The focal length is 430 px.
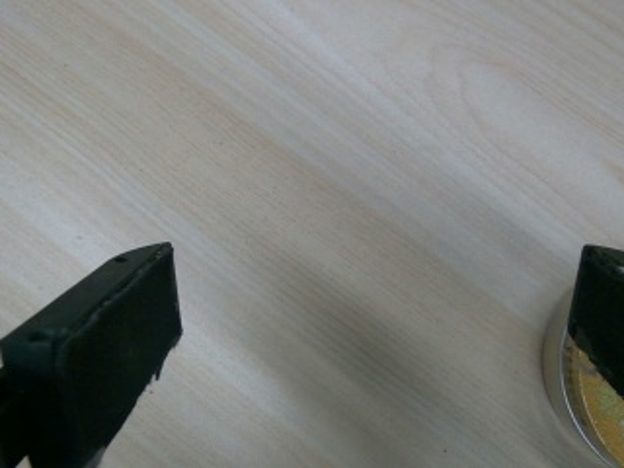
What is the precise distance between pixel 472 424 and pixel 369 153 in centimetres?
10.4

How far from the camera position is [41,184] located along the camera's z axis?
6.52 inches

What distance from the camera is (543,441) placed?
0.14m

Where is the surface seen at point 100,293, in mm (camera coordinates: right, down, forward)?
(-34, 10, 71)

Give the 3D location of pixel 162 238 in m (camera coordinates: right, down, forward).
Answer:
(-0.055, 0.002, 0.160)

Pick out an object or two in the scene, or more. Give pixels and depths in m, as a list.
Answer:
- yellow lid (607, 420): 0.121 m

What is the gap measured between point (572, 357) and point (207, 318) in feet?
0.40

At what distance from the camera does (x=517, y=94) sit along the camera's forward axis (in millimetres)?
161

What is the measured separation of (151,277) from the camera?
0.08 meters

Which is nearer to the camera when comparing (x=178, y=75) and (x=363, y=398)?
(x=363, y=398)

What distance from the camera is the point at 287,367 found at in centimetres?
15.1

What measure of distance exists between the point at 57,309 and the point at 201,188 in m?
0.10

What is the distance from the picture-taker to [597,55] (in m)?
0.16

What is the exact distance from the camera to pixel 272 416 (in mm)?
149

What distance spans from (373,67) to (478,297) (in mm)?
97

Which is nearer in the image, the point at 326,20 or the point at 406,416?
the point at 406,416

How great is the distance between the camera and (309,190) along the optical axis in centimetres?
16.0
